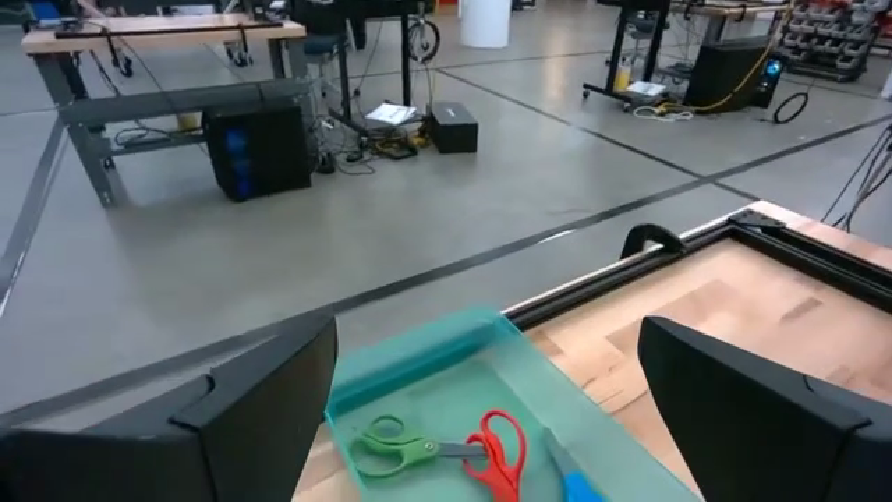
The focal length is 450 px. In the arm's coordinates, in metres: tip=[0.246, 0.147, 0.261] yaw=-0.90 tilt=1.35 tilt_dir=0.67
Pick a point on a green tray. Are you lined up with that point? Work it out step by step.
Green tray: pixel (463, 368)
Going straight down, the gripper lands: below the image
Error right in the image ≈ 0.009 m
Error up in the image ≈ 0.243 m
Image right, in the arm's axes = (cos(yaw), sin(yaw)) = (cos(-0.90), sin(-0.90)) = (0.622, -0.783)
Image up, in the arm's axes = (-sin(yaw), cos(yaw)) = (0.783, 0.622)
Move = error right × image right + error up × image up = 0.009 × (0.622, -0.783) + 0.243 × (0.783, 0.622) = (0.196, 0.144) m
Target = tip + move = (0.246, 0.147) + (0.196, 0.144) = (0.442, 0.291) m
Length of the move = √(0.196² + 0.144²) = 0.243 m
Lined up (within 0.02 m)? 0.243 ≥ 0.02, so no
